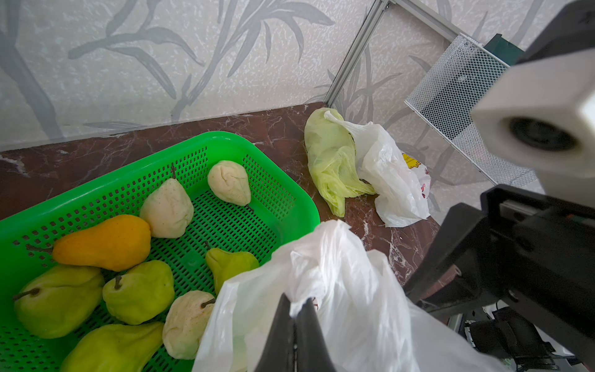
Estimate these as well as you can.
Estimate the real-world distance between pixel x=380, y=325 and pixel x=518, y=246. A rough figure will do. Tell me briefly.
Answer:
It's about 9 cm.
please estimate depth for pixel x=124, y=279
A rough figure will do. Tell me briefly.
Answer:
The depth is 22 cm.
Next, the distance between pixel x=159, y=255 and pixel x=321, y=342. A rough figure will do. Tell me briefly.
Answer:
It's about 35 cm.
